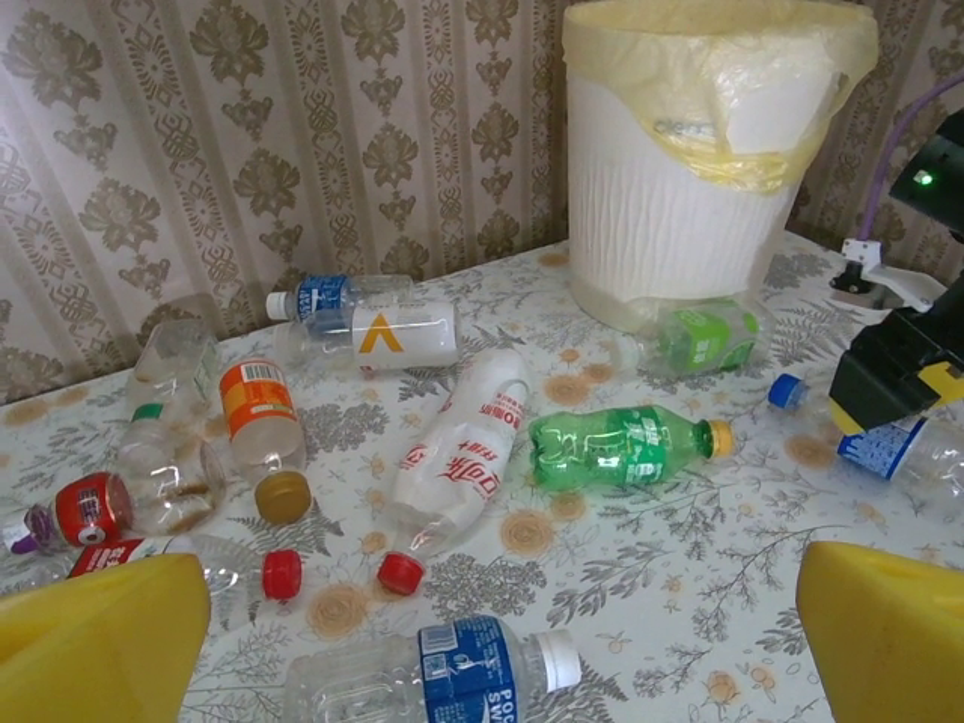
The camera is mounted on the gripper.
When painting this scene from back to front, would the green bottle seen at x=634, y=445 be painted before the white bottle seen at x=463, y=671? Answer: yes
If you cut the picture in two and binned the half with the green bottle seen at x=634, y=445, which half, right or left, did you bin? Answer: right
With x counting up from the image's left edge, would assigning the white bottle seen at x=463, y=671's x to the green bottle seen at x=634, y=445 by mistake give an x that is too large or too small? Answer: too small
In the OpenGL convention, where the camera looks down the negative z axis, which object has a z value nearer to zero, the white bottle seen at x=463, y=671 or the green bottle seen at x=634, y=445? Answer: the white bottle
